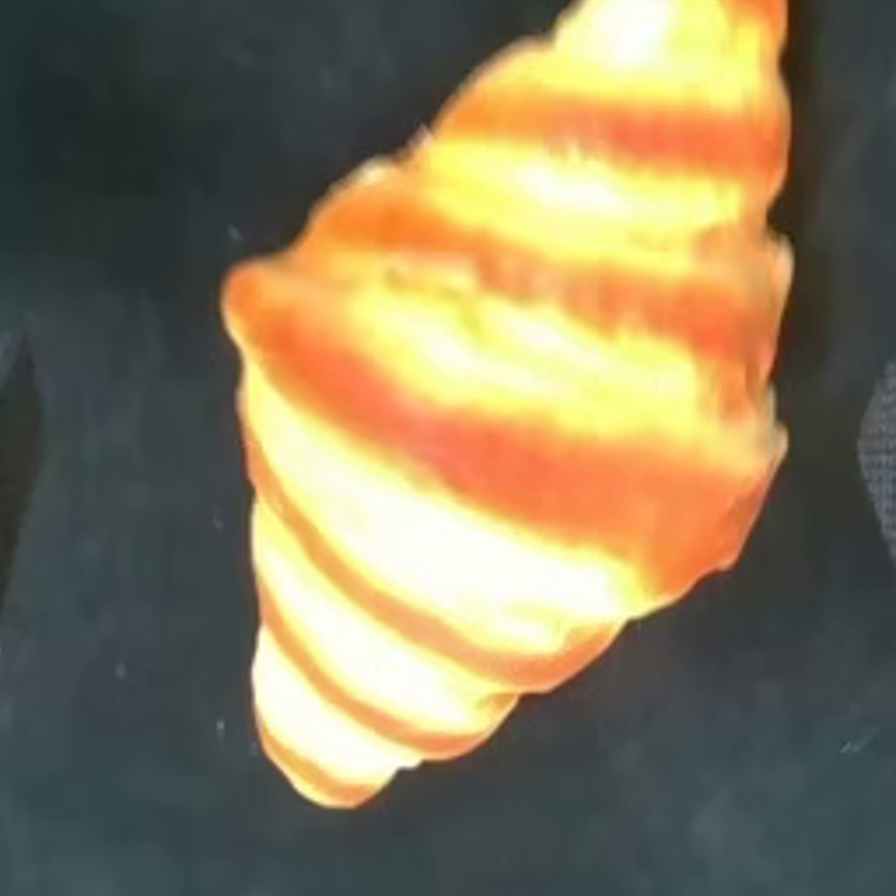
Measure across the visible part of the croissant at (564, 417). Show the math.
Actual size ≈ 7.6 cm
Opposite edges: (375, 162), (692, 589)
Apparent size = √((692 − 375)² + (589 − 162)²) = 532 px
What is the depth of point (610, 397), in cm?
14.6
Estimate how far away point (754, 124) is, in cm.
14.8
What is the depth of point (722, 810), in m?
0.220
